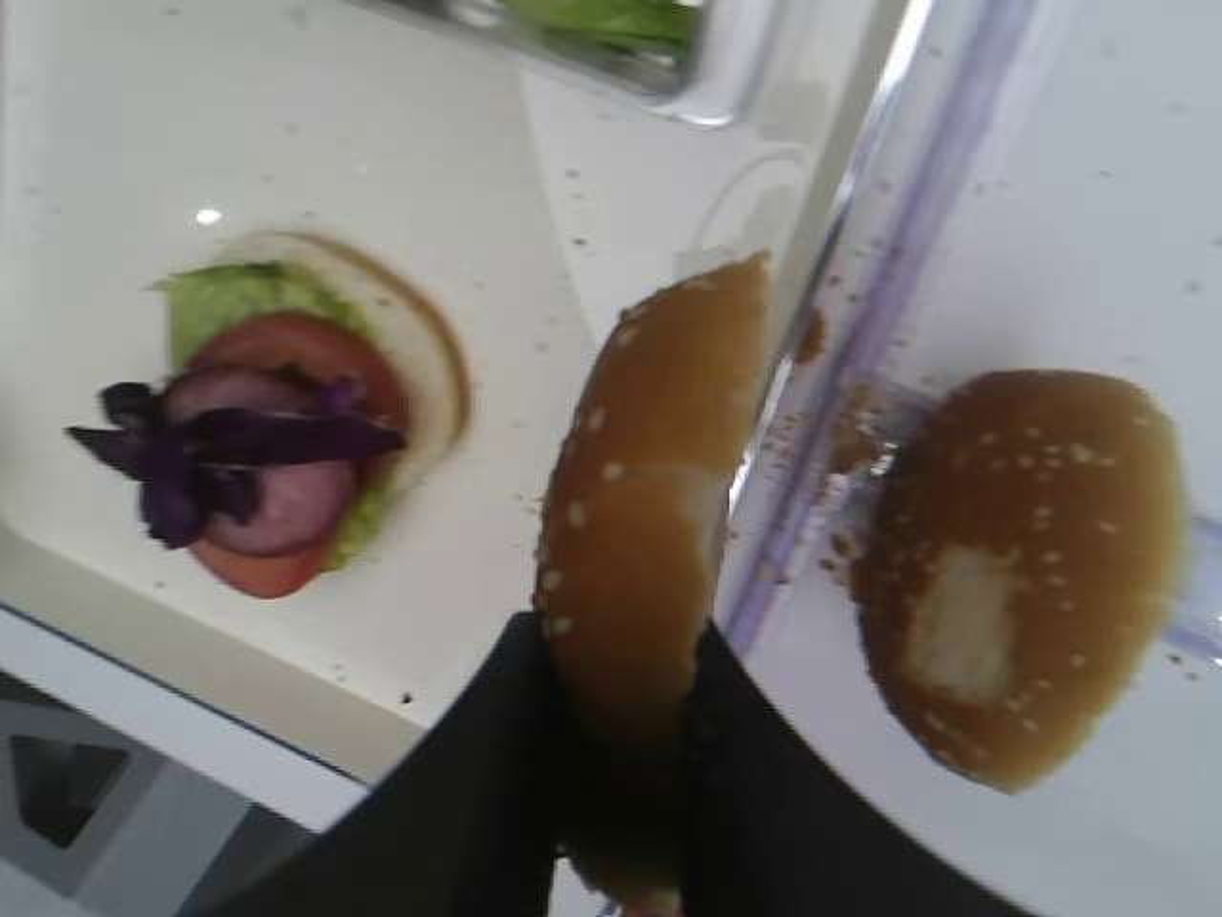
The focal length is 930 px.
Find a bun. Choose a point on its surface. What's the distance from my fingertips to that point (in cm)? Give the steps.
Where the fingertips would meet: pixel (614, 687), depth ≈ 11.9 cm
Bun: pixel (1020, 572), depth ≈ 17.2 cm
Forward = object depth − fingertip depth = 17.2 − 11.9 = 5.3 cm
Right of the fingertips ≈ 7.5 cm
Down from the fingertips ≈ -0.7 cm
Straight-line distance = √(forward² + right² + down²) = √(5.3² + 7.5² + (-0.7)²) = 9.2 cm
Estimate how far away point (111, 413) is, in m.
0.248
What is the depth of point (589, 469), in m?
0.103
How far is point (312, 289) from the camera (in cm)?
26.0
